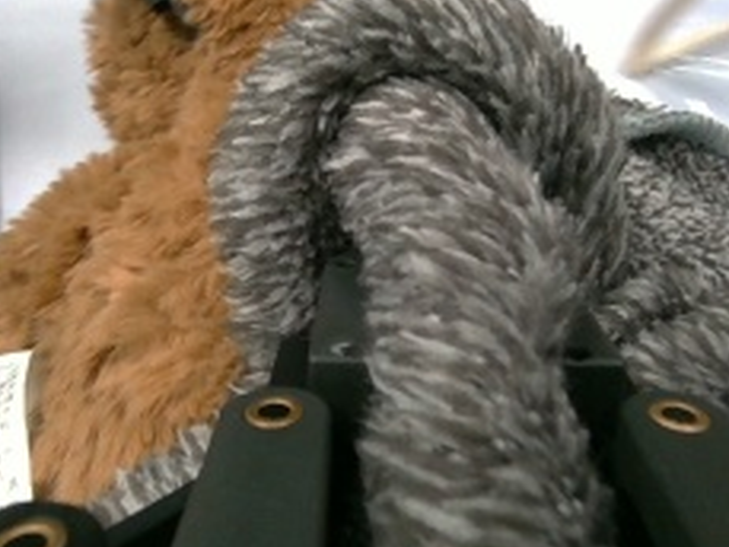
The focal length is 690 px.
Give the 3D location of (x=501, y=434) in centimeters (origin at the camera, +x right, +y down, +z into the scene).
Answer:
(1.3, 1.6, 6.8)

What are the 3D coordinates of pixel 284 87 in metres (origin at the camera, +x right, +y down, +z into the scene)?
(-0.010, -0.023, 0.086)

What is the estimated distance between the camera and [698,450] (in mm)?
66

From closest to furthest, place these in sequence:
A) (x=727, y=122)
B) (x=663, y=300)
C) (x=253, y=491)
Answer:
(x=253, y=491), (x=663, y=300), (x=727, y=122)

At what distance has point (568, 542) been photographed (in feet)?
0.210

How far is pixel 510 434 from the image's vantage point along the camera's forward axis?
0.068 metres

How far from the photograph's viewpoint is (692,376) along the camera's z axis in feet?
0.308

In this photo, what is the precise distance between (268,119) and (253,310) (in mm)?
26

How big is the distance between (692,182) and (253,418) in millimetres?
88

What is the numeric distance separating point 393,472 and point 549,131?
49 millimetres

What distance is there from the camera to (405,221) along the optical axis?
0.080 m

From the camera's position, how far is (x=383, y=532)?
0.220 ft

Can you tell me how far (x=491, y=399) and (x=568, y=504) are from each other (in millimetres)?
12

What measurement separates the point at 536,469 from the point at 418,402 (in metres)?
0.013

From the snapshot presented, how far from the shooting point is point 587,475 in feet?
0.230

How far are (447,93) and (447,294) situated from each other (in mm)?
27

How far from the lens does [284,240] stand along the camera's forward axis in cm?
9.1

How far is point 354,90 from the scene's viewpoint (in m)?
0.087

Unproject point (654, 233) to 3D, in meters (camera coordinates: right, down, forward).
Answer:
(0.047, -0.006, 0.112)

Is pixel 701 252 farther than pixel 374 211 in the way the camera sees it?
Yes

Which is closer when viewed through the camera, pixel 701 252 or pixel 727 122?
pixel 701 252

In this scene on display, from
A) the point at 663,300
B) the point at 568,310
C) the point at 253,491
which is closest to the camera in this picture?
the point at 253,491

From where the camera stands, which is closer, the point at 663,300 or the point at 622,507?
the point at 622,507
